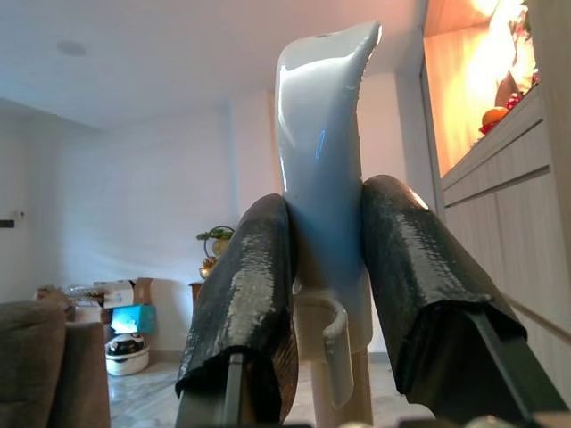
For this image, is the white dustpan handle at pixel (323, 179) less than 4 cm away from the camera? no
